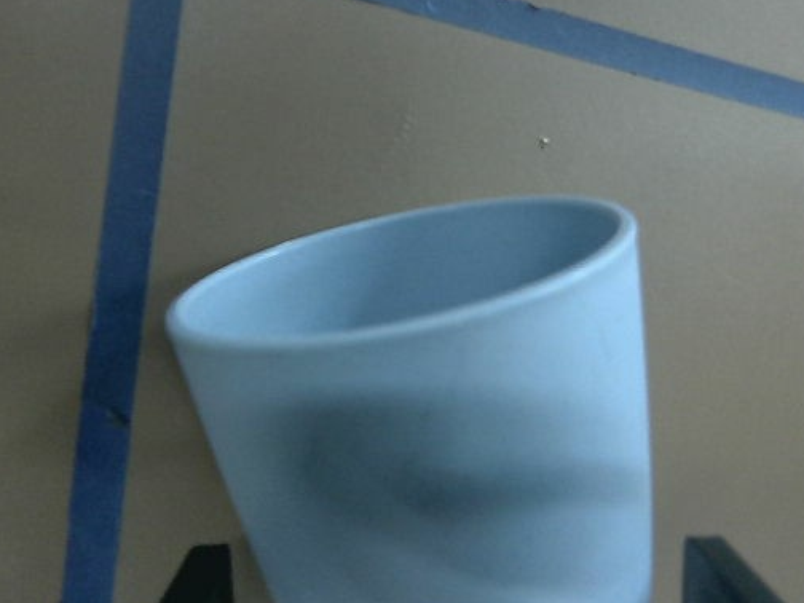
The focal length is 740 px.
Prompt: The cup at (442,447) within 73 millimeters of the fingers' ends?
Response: yes

